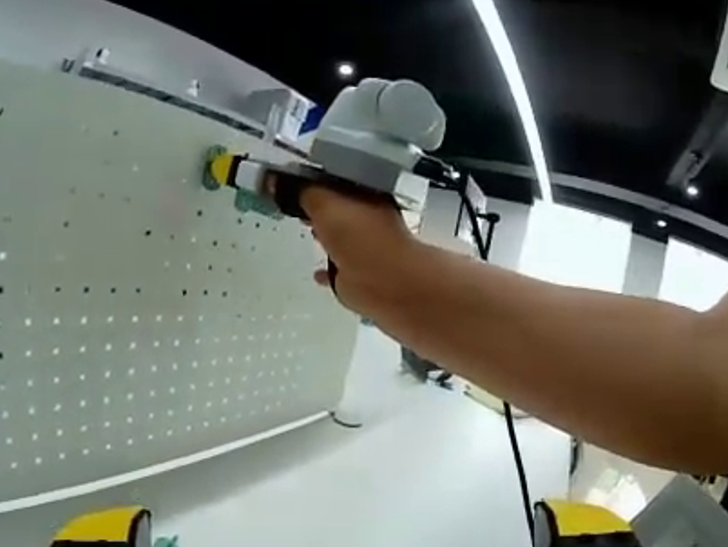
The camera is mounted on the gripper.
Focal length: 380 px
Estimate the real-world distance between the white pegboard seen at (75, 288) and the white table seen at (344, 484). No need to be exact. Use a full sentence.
Between the white pegboard seen at (75, 288) and the white table seen at (344, 484), the distance is 37 centimetres.

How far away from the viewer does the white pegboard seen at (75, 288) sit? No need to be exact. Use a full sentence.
The z-distance from the camera to the white pegboard seen at (75, 288) is 24 centimetres.

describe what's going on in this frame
A person's arm reaches in from the right, holding a white and black handheld device with a yellow tip up to a light-coloured panel full of holes, in a bright room with a dark ceiling.

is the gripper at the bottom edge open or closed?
Open, fingers wide apart.

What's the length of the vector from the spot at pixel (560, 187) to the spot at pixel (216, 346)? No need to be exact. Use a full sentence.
Between the spot at pixel (560, 187) and the spot at pixel (216, 346), the distance is 586 centimetres.

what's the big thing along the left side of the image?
It's a white pegboard.

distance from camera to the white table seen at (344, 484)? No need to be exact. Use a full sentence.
As far as I can tell, the white table seen at (344, 484) is 42 centimetres from the camera.

